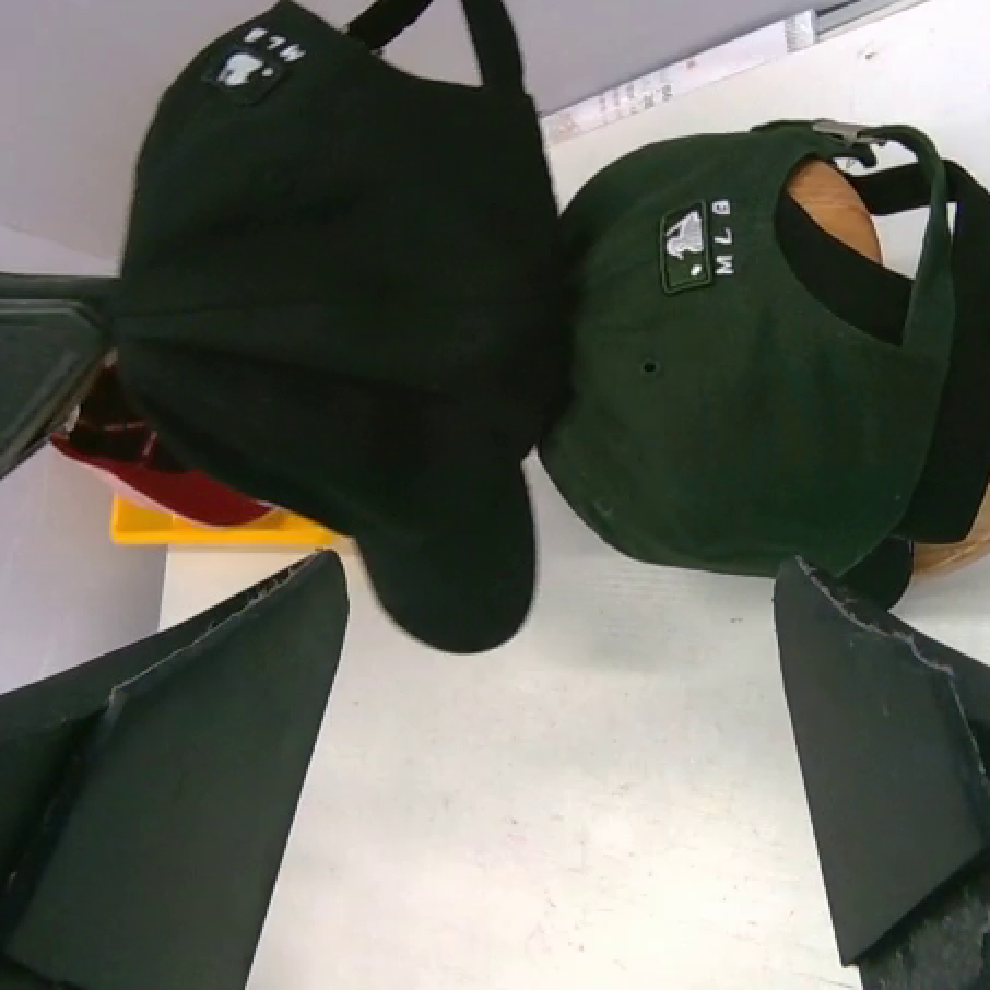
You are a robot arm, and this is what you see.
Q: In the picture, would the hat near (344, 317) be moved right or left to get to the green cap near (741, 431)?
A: right
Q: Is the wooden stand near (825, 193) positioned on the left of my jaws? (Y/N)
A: N
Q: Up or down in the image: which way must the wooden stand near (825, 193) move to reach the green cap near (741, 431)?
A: down
